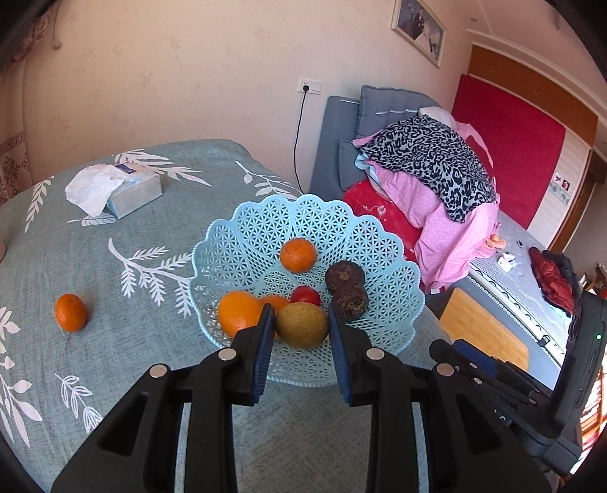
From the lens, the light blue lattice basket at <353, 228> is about 0.276m away.
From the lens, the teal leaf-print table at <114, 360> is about 0.143m away.
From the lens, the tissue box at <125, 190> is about 0.260m away.
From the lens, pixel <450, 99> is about 2.229m away.
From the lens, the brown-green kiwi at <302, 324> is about 0.112m away.
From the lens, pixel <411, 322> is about 0.177m away.
